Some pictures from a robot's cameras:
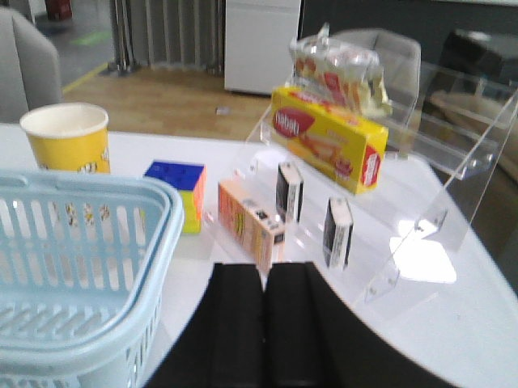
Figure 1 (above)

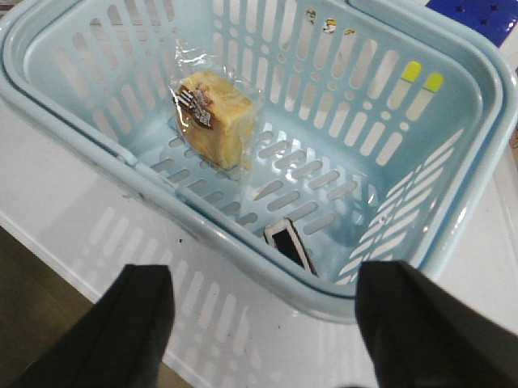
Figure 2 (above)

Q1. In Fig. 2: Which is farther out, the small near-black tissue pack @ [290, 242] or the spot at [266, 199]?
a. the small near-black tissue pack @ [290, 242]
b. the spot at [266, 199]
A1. b.

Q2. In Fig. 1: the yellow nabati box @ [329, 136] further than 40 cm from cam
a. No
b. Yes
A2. b.

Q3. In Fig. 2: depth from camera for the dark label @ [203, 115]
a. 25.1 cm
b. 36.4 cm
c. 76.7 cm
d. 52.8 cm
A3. b.

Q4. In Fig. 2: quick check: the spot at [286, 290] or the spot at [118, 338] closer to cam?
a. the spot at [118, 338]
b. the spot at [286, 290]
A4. a.

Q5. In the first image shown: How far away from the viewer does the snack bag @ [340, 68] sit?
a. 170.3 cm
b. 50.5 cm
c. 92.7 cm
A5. b.

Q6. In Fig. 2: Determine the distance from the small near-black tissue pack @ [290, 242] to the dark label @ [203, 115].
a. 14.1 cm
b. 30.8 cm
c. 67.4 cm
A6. a.

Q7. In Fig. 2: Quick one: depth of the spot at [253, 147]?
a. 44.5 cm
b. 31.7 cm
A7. a.

